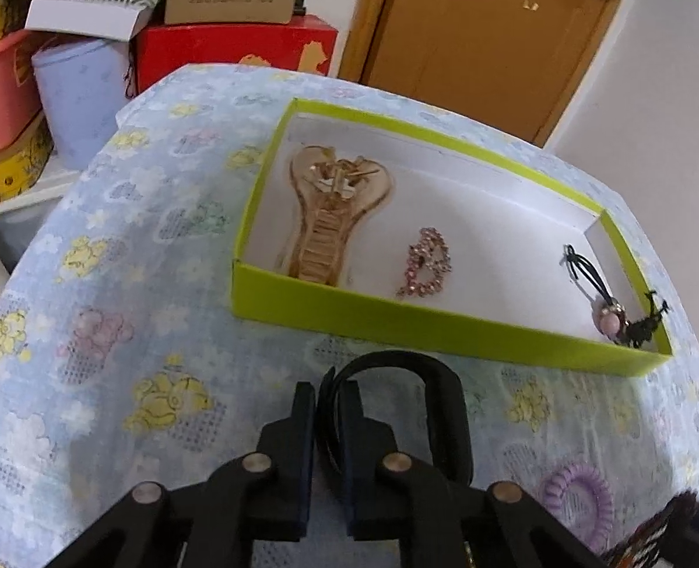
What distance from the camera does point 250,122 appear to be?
9.47 inches

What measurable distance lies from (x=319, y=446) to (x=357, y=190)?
0.101 metres

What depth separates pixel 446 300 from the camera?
0.584 ft

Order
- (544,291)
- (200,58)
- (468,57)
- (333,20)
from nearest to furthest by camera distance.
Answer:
(544,291) < (200,58) < (333,20) < (468,57)

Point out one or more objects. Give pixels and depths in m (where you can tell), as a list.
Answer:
- green tray (446, 326): 0.139 m
- black band (423, 400)

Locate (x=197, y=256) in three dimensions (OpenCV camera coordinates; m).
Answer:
(-0.070, -0.013, 0.156)

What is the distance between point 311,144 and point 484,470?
219 mm

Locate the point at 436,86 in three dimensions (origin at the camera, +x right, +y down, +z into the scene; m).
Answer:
(0.262, -0.574, 0.911)

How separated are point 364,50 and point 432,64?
20.0cm

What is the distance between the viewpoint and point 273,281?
0.122 m

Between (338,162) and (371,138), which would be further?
(371,138)

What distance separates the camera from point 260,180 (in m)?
0.153

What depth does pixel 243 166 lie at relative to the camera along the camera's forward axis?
0.672 ft

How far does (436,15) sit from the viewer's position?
2.349ft

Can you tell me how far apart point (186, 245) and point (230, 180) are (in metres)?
0.056

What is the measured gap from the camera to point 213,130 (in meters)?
0.224

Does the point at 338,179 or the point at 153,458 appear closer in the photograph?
the point at 153,458

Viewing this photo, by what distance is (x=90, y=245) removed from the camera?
0.470 ft
